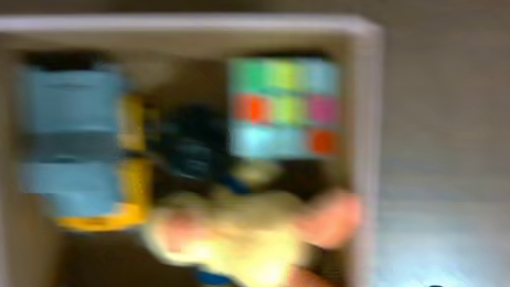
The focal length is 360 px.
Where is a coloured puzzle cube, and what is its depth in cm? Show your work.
Position in the image: (285, 98)
Endpoints: (284, 58), (285, 158)
Apparent span = sqrt((285 - 284)**2 + (158 - 58)**2) = 100 px
Physical span ~ 5.8 cm
Depth = focal length * physical span / apparent span = 360 * 5.8 / 100 = 20.9 cm
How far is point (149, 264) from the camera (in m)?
0.272
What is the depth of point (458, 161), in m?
0.286
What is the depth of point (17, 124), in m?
0.191
